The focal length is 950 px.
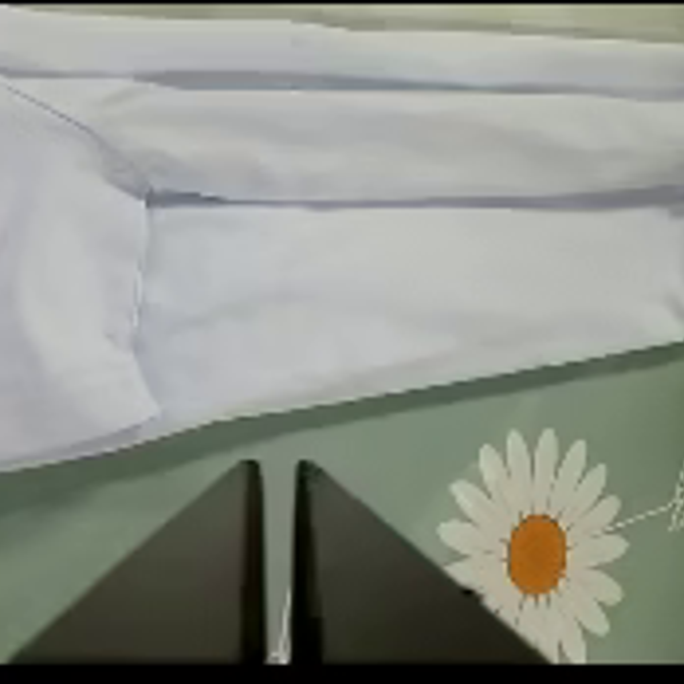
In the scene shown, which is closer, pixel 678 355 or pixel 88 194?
pixel 88 194

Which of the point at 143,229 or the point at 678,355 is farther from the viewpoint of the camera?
the point at 678,355

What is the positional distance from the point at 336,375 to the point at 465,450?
0.078m

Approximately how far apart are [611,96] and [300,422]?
24.1 centimetres

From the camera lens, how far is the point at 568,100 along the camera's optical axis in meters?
0.472

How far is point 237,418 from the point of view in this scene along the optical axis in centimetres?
37.6

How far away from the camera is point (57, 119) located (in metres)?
0.339

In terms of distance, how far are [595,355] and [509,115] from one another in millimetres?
129

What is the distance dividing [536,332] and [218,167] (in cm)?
18.2

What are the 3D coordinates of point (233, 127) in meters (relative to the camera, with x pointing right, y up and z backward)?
(-0.043, 0.086, -0.377)

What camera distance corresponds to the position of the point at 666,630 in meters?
0.501

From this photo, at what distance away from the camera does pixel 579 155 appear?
18.82 inches

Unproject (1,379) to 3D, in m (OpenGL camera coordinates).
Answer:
(-0.119, -0.013, -0.326)

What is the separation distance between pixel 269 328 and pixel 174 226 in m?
0.057

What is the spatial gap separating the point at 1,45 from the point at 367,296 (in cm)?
17.8

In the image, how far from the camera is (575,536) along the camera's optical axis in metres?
0.471

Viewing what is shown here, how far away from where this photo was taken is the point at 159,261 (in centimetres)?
36.1

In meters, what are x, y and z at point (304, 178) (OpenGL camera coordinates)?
(-0.016, 0.069, -0.398)

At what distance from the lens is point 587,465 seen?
0.480 metres

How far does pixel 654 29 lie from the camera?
527 millimetres
